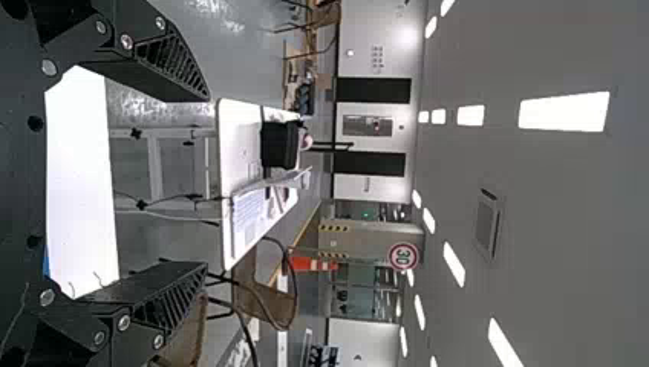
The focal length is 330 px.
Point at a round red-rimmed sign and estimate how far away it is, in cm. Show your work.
Location: (404, 251)
Edges: (389, 256), (417, 256)
Apparent size = 417 - 389 = 28 px
Real size ≈ 41.4 cm
Depth = focal length × real size / apparent size = 330 × 41.4 / 28 = 487.9 cm
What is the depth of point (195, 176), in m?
2.285
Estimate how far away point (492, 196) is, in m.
4.082
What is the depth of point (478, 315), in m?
4.269
